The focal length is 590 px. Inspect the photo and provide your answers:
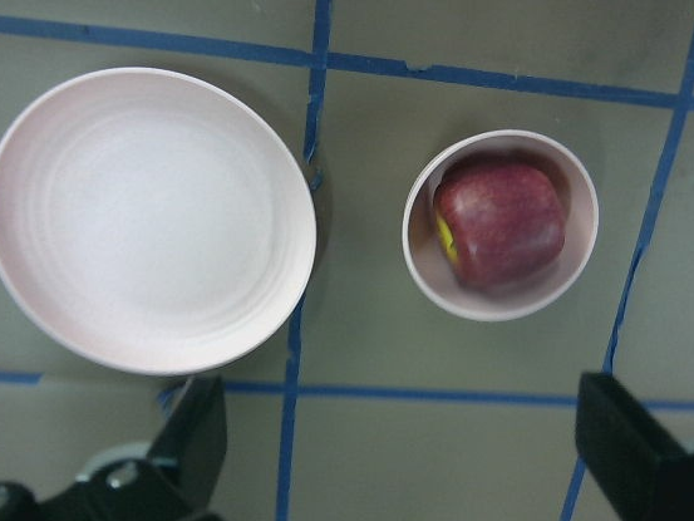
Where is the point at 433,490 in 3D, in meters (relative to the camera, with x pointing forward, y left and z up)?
(0.478, -0.070, -0.186)

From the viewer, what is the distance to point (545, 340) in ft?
1.437

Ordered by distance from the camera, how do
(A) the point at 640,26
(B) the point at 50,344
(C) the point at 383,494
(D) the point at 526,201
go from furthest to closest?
1. (C) the point at 383,494
2. (B) the point at 50,344
3. (A) the point at 640,26
4. (D) the point at 526,201

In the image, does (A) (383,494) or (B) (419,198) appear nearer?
(B) (419,198)

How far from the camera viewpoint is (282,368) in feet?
1.409

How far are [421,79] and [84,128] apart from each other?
207mm

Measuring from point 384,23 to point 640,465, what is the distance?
1.000 ft

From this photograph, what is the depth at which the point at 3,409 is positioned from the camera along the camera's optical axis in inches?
16.73

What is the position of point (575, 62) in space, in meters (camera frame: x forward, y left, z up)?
(0.369, -0.146, 0.127)

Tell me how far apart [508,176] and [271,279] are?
0.542 ft

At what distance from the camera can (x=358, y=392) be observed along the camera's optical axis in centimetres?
44.1

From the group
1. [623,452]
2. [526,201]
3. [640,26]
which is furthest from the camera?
[640,26]

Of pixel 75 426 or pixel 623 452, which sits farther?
pixel 75 426

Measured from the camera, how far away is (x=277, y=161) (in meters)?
0.357

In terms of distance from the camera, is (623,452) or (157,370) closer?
(623,452)

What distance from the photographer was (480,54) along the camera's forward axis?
1.194 ft

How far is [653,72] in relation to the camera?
37.5 cm

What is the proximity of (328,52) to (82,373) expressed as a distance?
27.9 centimetres

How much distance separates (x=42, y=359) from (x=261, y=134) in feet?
0.743

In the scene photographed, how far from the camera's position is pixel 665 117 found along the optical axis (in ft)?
1.265

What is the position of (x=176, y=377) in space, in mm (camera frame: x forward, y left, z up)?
(425, 122, -84)

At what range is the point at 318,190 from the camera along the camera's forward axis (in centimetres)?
38.6

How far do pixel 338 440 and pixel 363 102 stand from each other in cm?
25.3
